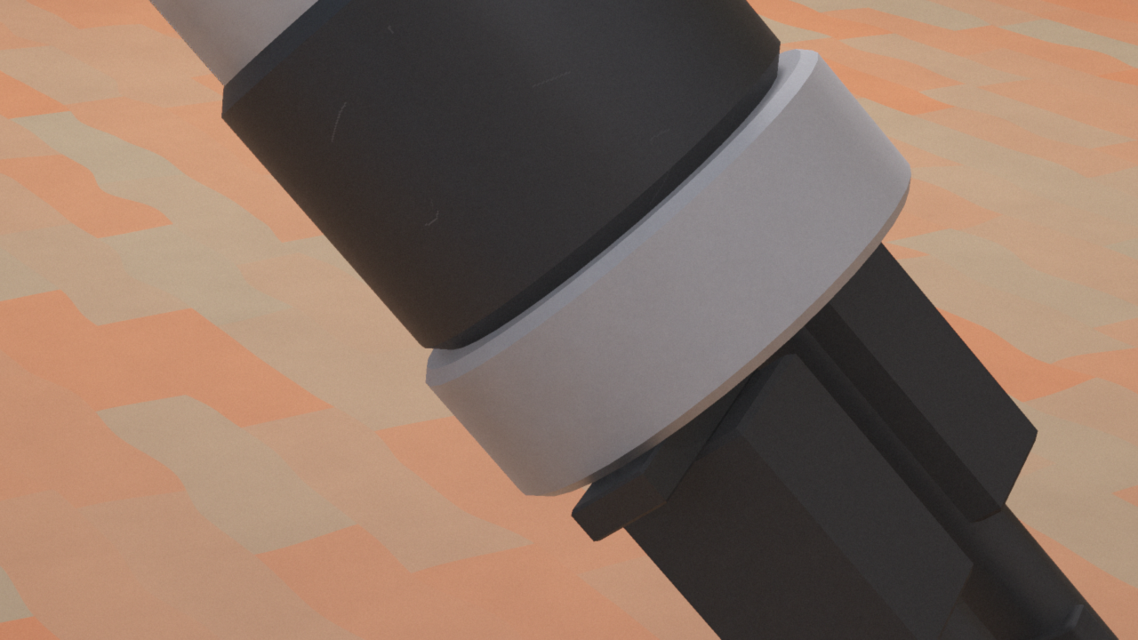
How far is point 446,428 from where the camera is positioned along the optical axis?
36.93 inches

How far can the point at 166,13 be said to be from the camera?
33.4cm

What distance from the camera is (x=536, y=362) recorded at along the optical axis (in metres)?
0.323

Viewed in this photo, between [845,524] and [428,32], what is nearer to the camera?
[428,32]

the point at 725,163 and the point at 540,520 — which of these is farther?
the point at 540,520

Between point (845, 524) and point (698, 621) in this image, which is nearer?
point (845, 524)

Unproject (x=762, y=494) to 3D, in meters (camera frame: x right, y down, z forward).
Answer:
(0.028, 0.025, 0.331)

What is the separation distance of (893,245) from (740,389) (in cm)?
83.7

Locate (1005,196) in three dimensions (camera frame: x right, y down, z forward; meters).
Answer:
(0.234, -0.066, 1.247)

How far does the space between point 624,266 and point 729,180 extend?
19 millimetres

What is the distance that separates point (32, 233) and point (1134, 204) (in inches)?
22.64

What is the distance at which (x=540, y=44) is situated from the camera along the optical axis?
12.38 inches

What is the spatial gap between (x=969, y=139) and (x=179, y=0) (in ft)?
3.486

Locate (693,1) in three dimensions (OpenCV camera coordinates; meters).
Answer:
(0.018, -0.045, 0.327)

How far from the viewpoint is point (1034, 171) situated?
1293mm

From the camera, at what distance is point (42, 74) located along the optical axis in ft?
4.725

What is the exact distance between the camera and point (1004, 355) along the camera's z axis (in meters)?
1.028

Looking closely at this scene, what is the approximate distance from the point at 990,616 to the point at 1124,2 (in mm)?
1397

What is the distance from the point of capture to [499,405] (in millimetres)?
332

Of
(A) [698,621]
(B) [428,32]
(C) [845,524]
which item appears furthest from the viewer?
(A) [698,621]

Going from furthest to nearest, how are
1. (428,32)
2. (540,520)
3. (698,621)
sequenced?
(540,520) → (698,621) → (428,32)

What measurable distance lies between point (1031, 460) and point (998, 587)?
56.5cm

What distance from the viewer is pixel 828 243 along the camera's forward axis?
1.057 ft
